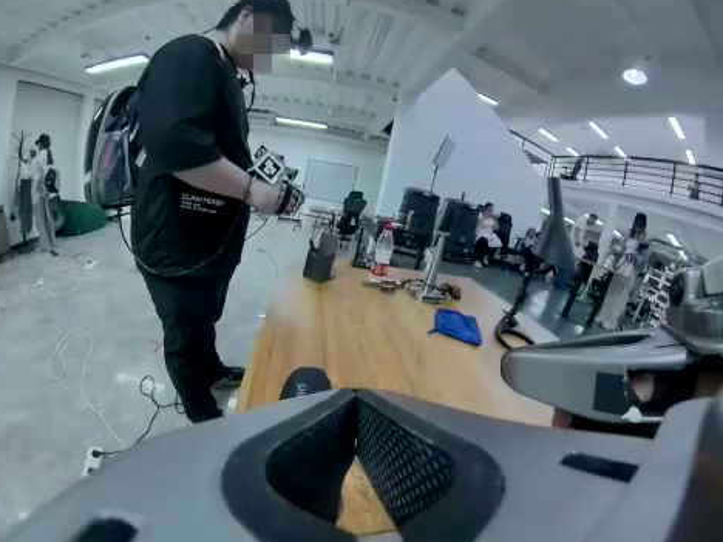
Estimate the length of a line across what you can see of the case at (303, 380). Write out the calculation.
True size ≈ 6.7 cm
Edges: (283, 385), (327, 375)
Apparent size = √((327 - 283)² + (385 - 375)²) = 45 px
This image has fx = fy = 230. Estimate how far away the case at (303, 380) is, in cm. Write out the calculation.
Distance = focal length · true size / apparent size = 230 · 6.7 / 45 = 34.2 cm
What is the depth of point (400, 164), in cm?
321.3
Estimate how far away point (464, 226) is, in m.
3.707
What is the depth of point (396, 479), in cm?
7.3
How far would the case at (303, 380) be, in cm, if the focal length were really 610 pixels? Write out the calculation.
Distance = focal length · true size / apparent size = 610 · 6.7 / 45 = 90.8 cm
